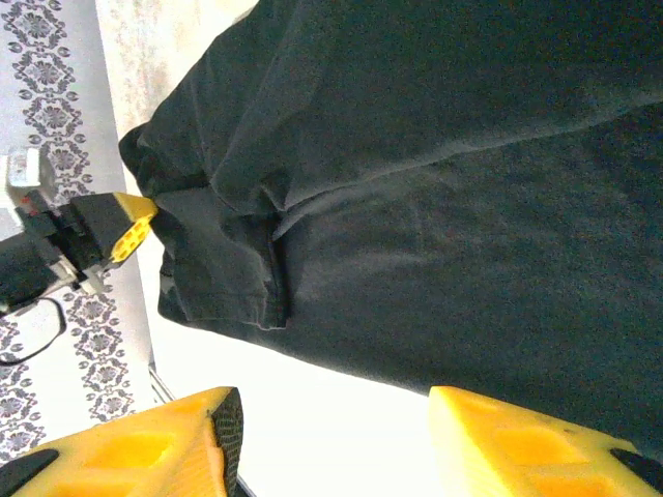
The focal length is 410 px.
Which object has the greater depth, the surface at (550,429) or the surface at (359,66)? The surface at (359,66)
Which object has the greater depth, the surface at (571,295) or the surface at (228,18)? The surface at (228,18)
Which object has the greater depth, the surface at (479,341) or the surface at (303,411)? The surface at (303,411)
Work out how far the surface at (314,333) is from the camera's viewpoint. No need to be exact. Around 269 mm
